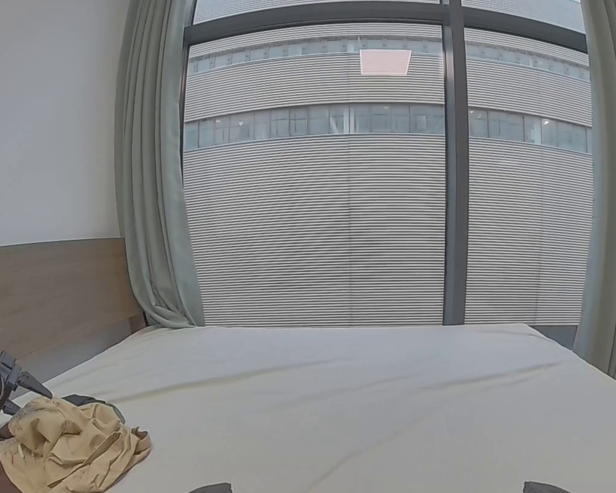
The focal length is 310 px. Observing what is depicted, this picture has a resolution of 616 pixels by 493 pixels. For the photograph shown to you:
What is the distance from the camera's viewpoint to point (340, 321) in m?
1.553

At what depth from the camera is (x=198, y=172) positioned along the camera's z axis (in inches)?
65.96

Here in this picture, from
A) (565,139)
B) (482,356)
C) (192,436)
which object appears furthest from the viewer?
(565,139)

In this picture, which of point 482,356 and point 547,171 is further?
point 547,171

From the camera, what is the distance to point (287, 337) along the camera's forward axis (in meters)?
1.302

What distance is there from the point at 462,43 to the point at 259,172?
116.7 centimetres

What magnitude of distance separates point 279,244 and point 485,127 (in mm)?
1148

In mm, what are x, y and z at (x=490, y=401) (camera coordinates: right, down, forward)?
(440, 363, 614)

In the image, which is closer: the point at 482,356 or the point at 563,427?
the point at 563,427

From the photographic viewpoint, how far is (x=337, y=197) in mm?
1565

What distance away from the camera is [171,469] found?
48.5cm

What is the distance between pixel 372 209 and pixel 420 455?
1221 mm

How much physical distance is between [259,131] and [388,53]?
2.492 feet

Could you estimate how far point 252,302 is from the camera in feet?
5.336

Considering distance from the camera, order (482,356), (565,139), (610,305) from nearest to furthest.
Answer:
(482,356) → (610,305) → (565,139)

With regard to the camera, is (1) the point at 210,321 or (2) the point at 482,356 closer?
(2) the point at 482,356

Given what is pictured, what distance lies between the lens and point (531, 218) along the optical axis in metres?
1.291

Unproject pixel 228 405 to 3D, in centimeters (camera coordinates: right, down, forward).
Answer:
(-21.4, 38.3, 72.6)

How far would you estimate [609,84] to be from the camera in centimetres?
106.2

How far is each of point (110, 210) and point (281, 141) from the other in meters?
0.909

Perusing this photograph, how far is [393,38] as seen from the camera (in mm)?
1526

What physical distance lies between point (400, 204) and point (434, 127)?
0.430 meters

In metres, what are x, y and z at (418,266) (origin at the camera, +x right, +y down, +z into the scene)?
(0.541, 0.085, 1.498)
